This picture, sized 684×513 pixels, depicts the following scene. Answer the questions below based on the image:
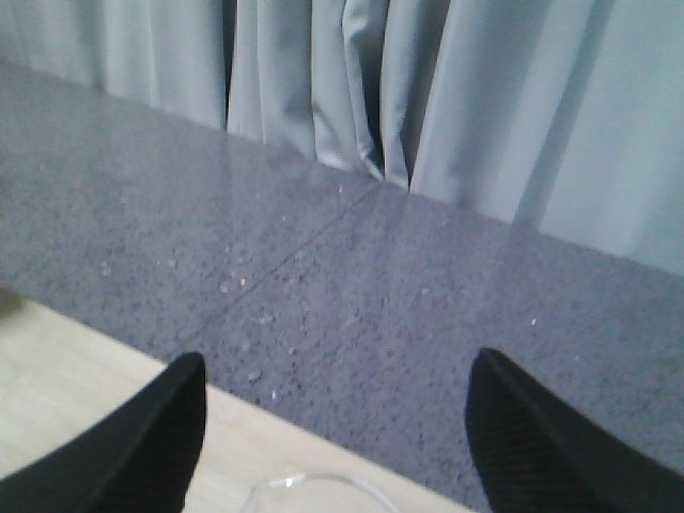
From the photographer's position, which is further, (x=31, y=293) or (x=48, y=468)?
(x=31, y=293)

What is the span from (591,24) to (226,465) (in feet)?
1.421

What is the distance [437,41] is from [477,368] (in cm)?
41.3

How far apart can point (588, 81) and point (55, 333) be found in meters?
0.442

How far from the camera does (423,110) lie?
49.2 cm

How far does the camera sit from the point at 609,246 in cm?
47.1

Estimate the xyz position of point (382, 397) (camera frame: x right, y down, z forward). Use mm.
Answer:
(19, 80, 278)

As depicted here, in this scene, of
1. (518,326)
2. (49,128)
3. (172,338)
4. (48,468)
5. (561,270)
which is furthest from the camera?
(49,128)

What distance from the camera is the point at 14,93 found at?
0.617m

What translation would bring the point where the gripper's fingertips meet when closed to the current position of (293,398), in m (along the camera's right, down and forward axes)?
(-0.028, 0.046, 0.151)

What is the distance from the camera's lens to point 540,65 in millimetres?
456

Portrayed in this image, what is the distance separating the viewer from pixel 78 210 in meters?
0.406

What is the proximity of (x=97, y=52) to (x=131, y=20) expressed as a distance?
0.077 m

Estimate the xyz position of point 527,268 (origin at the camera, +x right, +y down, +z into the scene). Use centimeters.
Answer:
(14.6, 1.9, 42.2)

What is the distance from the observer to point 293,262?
383 millimetres

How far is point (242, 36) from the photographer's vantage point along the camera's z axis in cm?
54.1

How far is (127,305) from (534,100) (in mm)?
373

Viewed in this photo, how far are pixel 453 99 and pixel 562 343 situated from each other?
0.235 metres

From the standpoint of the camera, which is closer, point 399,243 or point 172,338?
point 172,338

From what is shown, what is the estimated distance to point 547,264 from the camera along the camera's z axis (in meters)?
0.432

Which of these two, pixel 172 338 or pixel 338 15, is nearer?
pixel 172 338

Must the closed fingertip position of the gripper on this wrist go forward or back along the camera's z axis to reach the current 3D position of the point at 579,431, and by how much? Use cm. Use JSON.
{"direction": "back", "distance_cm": 3.7}

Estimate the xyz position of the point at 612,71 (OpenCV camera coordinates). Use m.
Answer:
(0.223, -0.146, 0.441)

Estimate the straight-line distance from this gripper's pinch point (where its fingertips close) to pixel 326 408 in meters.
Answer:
0.157

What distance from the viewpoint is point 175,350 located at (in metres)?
0.288

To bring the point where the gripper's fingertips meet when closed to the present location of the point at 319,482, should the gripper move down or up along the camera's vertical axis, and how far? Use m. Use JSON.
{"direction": "down", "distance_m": 0.062}

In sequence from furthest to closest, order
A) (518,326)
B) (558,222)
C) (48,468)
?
1. (558,222)
2. (518,326)
3. (48,468)
